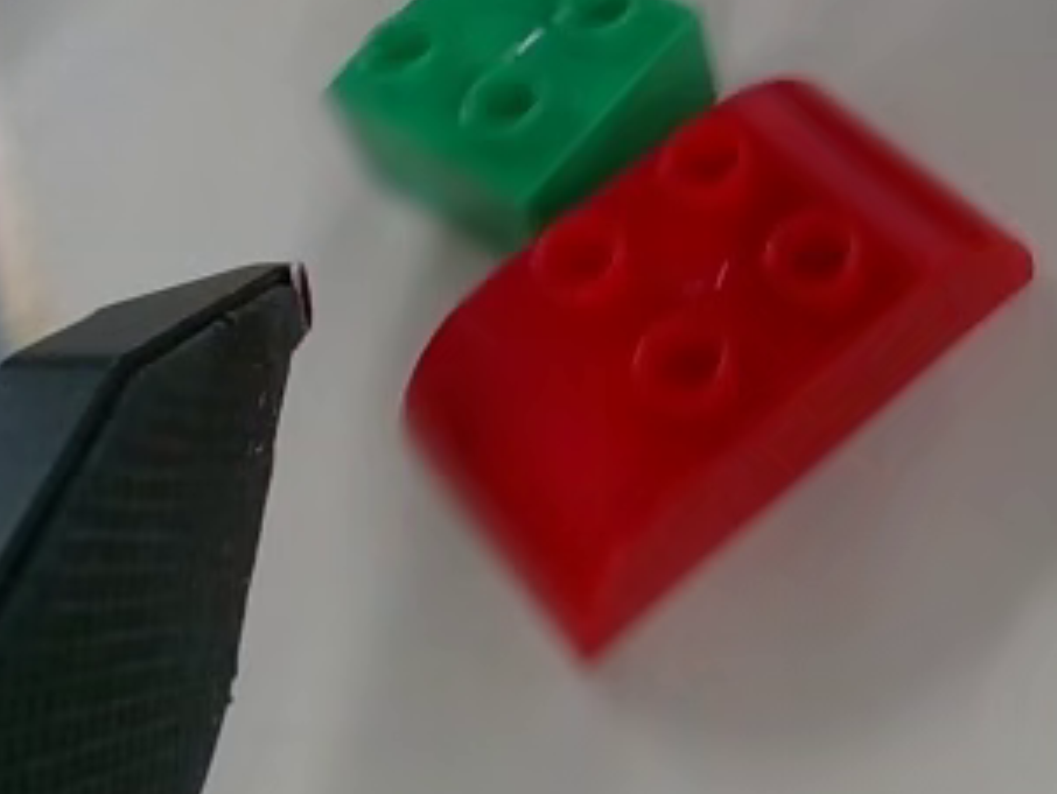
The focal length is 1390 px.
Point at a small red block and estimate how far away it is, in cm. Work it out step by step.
Position in the image: (656, 369)
Edges: (480, 519), (902, 156)
Apparent size = sqrt((902 - 480)^2 + (519 - 156)^2) = 557 px
Real size ≈ 5.6 cm
Depth = focal length * real size / apparent size = 1390 * 5.6 / 557 = 14.0 cm
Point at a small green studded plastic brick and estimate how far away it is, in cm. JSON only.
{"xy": [533, 71], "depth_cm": 15.5}
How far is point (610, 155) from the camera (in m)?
0.154
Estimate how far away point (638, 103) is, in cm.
15.5
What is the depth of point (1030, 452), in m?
0.141
